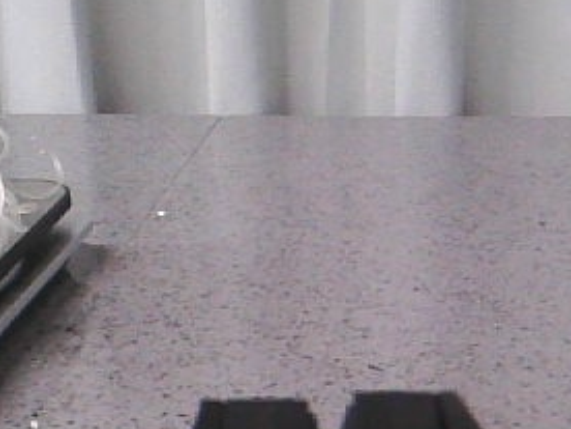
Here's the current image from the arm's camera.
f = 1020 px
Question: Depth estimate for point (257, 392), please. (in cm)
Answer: 35.8 centimeters

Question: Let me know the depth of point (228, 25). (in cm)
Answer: 71.8 centimeters

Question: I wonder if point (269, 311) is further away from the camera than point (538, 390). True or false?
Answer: true

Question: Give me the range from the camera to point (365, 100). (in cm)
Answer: 73.8 centimeters

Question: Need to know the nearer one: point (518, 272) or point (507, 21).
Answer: point (518, 272)

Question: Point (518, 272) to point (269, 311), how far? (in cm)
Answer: 11.5 centimeters

